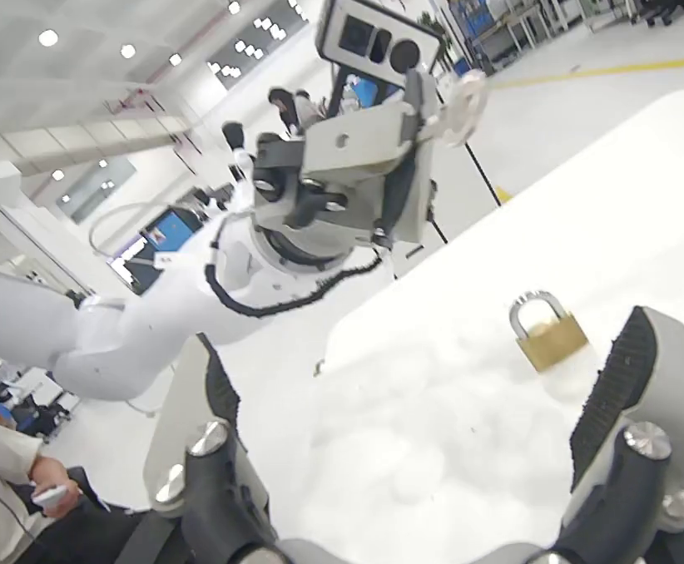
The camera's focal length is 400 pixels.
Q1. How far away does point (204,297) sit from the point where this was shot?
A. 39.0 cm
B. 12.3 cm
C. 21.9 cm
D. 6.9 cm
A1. A

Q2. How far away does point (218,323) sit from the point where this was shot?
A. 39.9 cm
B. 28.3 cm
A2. A

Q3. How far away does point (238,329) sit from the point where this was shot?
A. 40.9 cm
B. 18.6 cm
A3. A

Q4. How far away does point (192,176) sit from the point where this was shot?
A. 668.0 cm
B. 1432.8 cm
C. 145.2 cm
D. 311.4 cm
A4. A

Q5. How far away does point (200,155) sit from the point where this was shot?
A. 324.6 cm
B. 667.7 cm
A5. B

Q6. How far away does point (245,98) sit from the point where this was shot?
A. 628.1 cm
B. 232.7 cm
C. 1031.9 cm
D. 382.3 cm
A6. A

